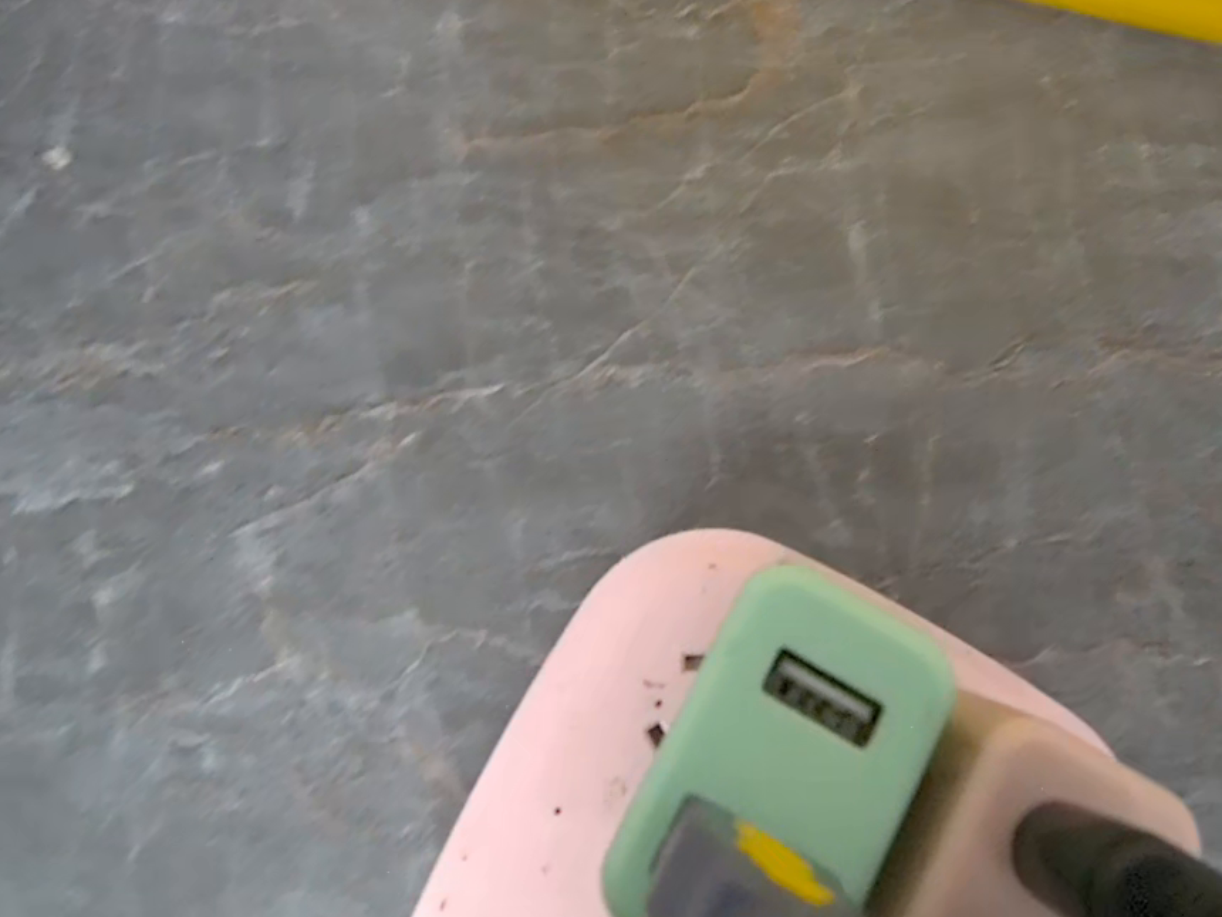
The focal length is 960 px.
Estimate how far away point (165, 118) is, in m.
0.184
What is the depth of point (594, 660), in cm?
13.8
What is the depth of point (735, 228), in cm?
18.5
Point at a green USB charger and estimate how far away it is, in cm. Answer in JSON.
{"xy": [816, 710], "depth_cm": 9.9}
